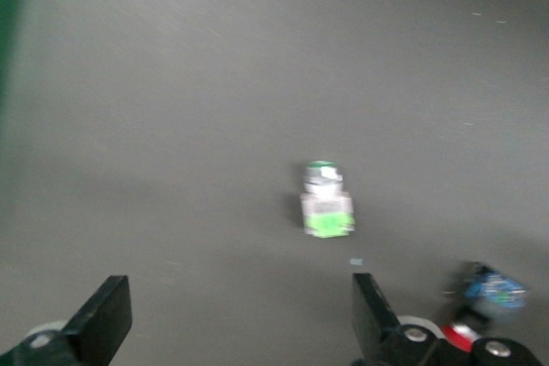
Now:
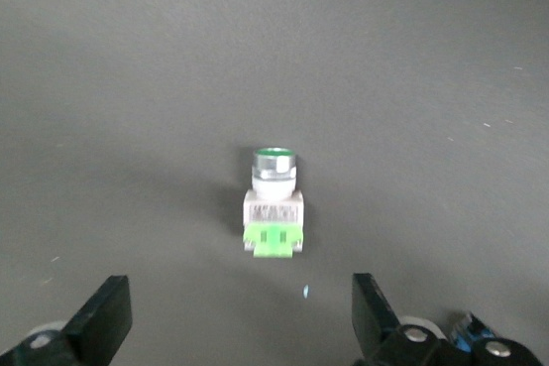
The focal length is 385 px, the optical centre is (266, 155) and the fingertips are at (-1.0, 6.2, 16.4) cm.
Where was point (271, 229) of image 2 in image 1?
[329, 218]
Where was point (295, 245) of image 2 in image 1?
[347, 227]
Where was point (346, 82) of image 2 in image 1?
[365, 110]
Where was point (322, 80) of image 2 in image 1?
[348, 111]
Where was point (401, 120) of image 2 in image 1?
[407, 130]
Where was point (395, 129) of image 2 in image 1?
[404, 137]
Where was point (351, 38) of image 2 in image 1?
[364, 79]
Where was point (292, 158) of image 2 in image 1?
[338, 168]
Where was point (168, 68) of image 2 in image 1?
[239, 118]
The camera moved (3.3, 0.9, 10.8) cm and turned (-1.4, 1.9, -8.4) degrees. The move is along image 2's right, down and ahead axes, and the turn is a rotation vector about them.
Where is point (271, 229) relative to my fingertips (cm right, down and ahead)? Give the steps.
In image 1: (329, 218)
Lens distortion: small
Corrected for the turn = (329, 218) rotated by (1.4, -1.9, 8.4) degrees = (307, 216)
Shift in x = 307 - 271 = 36 px
Pixels from centre = 307 - 266 = 41 px
Depth = (focal length * move right - pixels from centre * move ahead) / shift = (385 * 3.3 - 41 * 10.8) / 36 = (1270.5 - 442.8) / 36 = 827.7 / 36 = 23.0 cm
Right of the camera = (x - centre x) * depth / focal length = (271 - 266) * 23.0 / 385 = 0.3 cm
Down from the camera = (y - centre y) * depth / focal length = (229 - 155) * 23.0 / 385 = 4.4 cm
From the fingertips = (right, down, depth) - fingertips = (0.3, 4.4, 23.0) - (-1.0, 6.2, 16.4) = (1.3, -1.8, 6.6) cm
Between the fingers? no
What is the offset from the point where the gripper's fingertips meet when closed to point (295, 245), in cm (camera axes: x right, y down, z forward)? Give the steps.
In image 1: (347, 227)
Lens distortion: small
Corrected for the turn = (347, 227) rotated by (1.4, -1.9, 8.4) degrees = (323, 227)
Shift in x = 323 - 295 = 28 px
Pixels from centre = 323 - 266 = 57 px
Depth = (focal length * move right - pixels from centre * move ahead) / shift = (385 * 3.3 - 57 * 10.8) / 28 = (1270.5 - 615.6) / 28 = 654.9 / 28 = 23.4 cm
Right of the camera = (x - centre x) * depth / focal length = (295 - 266) * 23.4 / 385 = 1.8 cm
Down from the camera = (y - centre y) * depth / focal length = (245 - 155) * 23.4 / 385 = 5.5 cm
From the fingertips = (right, down, depth) - fingertips = (1.8, 5.5, 23.4) - (-1.0, 6.2, 16.4) = (2.8, -0.7, 7.0) cm
Between the fingers? no
